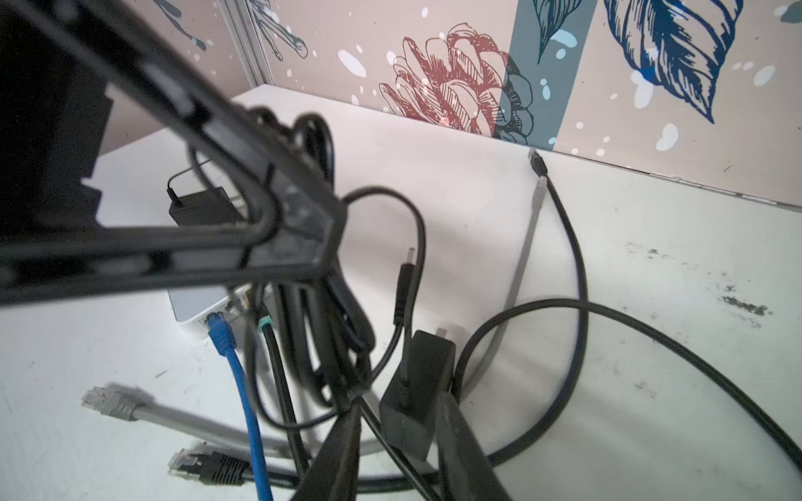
If the image is covered over from the bottom upward, is the switch seen at (191, 309) hidden before the black power block seen at (414, 390)?
Answer: no
Quick one: tapping the black power block seen at (414, 390) to move it nearer the grey plug seen at (111, 401). right or left side, as seen in the image?
Answer: right
Suppose the gripper picks items starting from the bottom of the frame and working up. Which of the black power block seen at (414, 390) or the loose black plug seen at (204, 468) does it pick first?
Answer: the loose black plug
If I draw an arrow from the gripper to the blue plug seen at (219, 332), does it point right or left?
Answer: left
When adding a border on one side to centre the loose black plug seen at (204, 468), which side is left without a border, right or left?
Answer: right
If this photo were printed across a two-page spread, which page would the green-ringed plug seen at (264, 325) be on, right or left?
Answer: left
